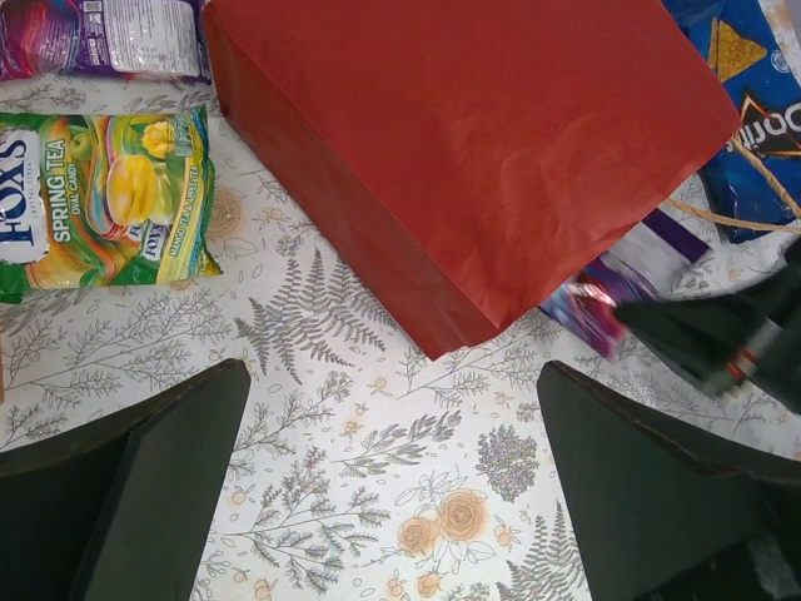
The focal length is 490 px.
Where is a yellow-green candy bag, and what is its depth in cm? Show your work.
Pixel: (100, 200)
Edges: (105, 117), (110, 284)
Apparent size = √((110 - 105)² + (284 - 117)²) = 167 px
Physical size ≈ 11.9 cm
Distance from the camera = focal length × physical size / apparent size = 490 × 11.9 / 167 = 34.9 cm
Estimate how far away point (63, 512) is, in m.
0.069
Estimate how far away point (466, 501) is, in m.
0.401
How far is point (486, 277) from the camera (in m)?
0.289
